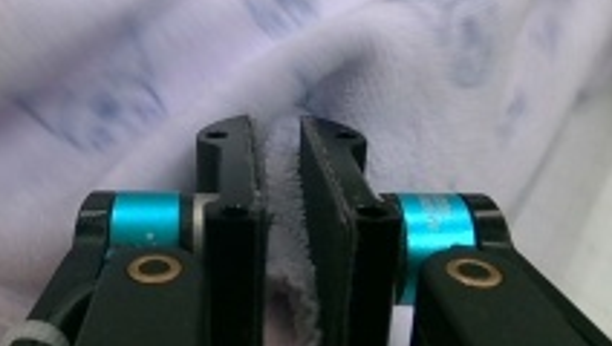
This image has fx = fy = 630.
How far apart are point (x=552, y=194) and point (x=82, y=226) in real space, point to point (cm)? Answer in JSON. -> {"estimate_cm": 17.0}
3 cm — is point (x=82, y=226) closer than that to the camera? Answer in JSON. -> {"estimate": false}
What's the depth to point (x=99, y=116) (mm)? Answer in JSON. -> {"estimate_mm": 149}
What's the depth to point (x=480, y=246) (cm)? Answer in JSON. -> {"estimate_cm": 8.7}
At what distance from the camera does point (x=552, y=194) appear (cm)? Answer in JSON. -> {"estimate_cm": 21.3}
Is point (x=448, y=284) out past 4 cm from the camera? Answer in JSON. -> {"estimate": true}
